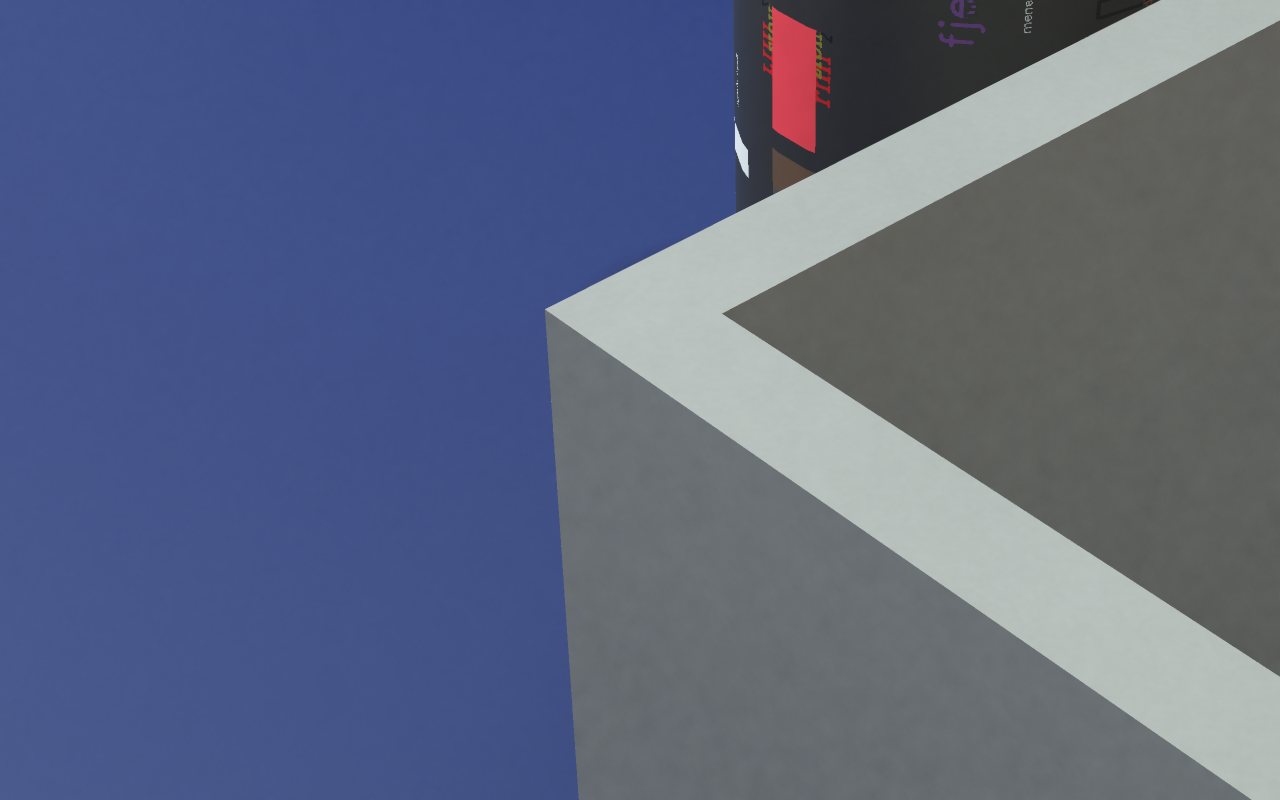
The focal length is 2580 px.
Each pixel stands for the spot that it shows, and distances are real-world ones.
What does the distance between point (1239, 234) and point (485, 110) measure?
0.758 feet

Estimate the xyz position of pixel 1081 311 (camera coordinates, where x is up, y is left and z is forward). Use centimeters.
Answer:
(0.9, -4.5, 26.1)

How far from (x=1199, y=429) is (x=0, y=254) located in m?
0.239

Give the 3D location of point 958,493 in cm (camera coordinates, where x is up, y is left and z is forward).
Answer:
(-0.7, -2.5, 20.3)

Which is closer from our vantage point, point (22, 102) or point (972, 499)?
point (972, 499)

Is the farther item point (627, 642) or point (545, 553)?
point (545, 553)

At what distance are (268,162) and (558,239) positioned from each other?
0.198ft

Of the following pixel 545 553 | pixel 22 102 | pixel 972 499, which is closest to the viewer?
pixel 972 499

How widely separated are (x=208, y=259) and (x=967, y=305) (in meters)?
0.226

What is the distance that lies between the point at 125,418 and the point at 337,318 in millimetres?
41

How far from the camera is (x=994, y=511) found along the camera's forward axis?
0.202 m

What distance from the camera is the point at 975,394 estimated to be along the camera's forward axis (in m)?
0.256

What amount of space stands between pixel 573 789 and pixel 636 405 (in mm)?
135

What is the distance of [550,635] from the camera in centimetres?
36.8

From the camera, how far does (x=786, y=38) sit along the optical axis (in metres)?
0.315

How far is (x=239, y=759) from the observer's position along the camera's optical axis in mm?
351

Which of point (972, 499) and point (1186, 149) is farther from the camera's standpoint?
point (1186, 149)

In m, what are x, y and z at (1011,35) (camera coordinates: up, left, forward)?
(0.042, -0.043, 0.300)

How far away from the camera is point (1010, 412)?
0.261m

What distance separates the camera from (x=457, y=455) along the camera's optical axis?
0.402 m

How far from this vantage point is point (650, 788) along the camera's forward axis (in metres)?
0.248

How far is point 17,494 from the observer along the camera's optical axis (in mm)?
398

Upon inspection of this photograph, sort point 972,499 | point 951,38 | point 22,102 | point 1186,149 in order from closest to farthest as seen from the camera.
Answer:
point 972,499
point 1186,149
point 951,38
point 22,102
